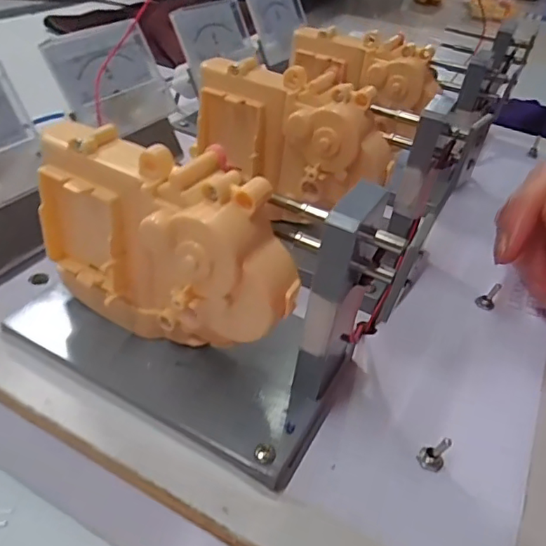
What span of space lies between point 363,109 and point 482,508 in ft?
0.515

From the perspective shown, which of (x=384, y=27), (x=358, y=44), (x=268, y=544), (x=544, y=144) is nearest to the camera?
(x=268, y=544)

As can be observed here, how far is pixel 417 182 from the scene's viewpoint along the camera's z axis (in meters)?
0.234

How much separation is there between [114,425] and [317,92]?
0.507ft

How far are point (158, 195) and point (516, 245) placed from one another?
155 mm

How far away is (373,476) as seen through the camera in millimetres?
179

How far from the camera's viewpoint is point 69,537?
0.222 meters

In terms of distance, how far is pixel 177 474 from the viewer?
172 mm

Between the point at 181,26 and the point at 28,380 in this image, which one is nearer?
the point at 28,380

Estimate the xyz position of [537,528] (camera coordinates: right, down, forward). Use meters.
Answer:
(0.084, 0.081, 0.172)

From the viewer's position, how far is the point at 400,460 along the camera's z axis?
186 mm

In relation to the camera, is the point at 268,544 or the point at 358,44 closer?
the point at 268,544

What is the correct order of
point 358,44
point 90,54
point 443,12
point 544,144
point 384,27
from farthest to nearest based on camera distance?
point 443,12
point 384,27
point 544,144
point 358,44
point 90,54

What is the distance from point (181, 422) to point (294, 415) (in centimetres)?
3.9

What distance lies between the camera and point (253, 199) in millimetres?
153

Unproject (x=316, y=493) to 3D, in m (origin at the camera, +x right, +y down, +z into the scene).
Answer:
(0.014, 0.070, 0.172)

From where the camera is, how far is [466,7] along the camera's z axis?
1.110 metres

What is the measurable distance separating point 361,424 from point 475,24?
1.158m

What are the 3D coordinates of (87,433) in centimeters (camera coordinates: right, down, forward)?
(-6.3, 5.4, 18.1)

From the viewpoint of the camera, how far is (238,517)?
164 mm

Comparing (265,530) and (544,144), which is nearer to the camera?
(265,530)

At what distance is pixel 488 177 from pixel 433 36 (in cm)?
76.2

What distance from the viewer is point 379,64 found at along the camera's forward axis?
29.9 centimetres
